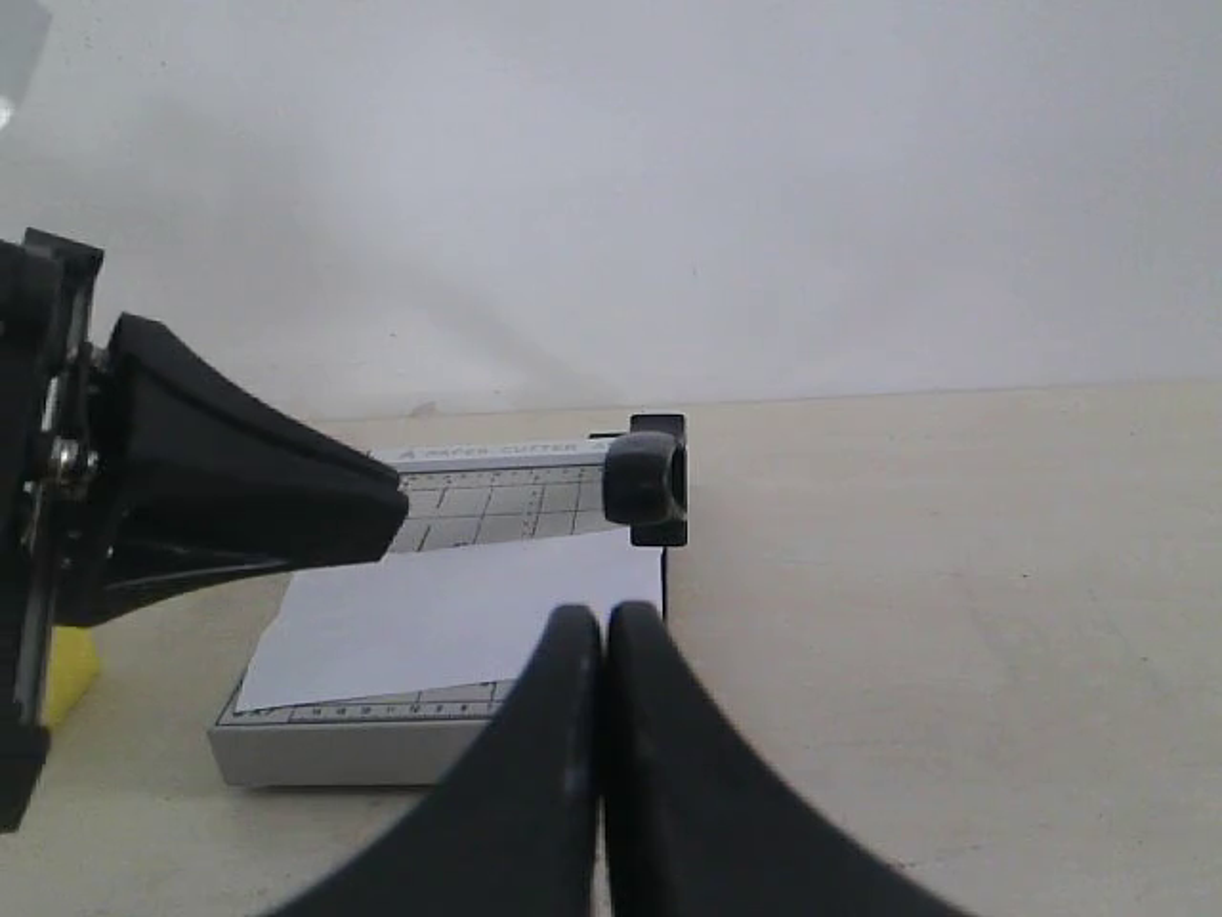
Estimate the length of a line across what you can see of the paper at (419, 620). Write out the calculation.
Actual size: about 18.3 cm
Edges: (260, 640), (662, 592)
Size in pixels = sqrt((662 - 260)^2 + (640 - 592)^2) = 405 px
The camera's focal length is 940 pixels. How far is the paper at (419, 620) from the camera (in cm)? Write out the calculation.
Depth = focal length * actual size / size in pixels = 940 * 18.3 / 405 = 42.5 cm
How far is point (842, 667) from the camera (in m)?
0.430
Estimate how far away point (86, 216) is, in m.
0.670
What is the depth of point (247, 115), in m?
0.626
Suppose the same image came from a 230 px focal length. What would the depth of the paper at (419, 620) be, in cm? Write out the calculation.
Depth = focal length * actual size / size in pixels = 230 * 18.3 / 405 = 10.4 cm
